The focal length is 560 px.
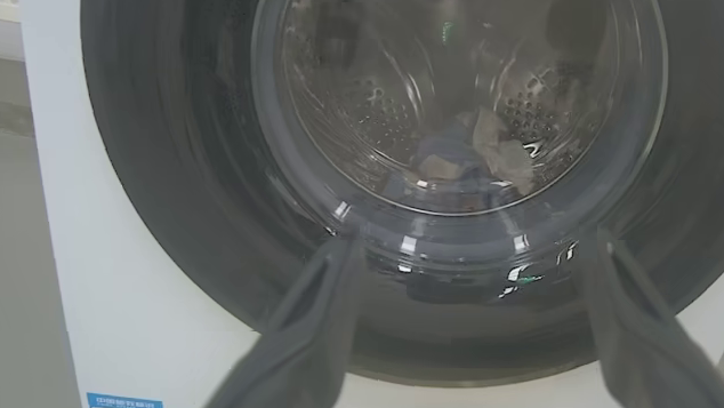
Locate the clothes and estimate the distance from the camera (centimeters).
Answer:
[466, 162], 43.7 centimeters

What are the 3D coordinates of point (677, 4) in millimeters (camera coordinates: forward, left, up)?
(328, -206, 133)

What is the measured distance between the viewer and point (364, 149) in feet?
1.450

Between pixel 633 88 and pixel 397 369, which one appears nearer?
pixel 633 88

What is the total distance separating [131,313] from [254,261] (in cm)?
13.8

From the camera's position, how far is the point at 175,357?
529mm

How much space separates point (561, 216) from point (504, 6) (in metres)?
0.178

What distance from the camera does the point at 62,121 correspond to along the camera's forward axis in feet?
1.435

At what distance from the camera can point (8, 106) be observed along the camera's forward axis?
1.286 m

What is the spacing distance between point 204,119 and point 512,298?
0.263 m

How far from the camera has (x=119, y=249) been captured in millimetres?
483

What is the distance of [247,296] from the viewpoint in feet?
1.482

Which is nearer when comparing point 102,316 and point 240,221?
point 240,221

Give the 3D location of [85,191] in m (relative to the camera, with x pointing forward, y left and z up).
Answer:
(0.462, 0.200, 0.010)

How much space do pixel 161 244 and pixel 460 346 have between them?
0.777 ft

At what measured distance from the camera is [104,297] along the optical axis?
1.664 feet

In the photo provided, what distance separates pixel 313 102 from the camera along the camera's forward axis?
429mm
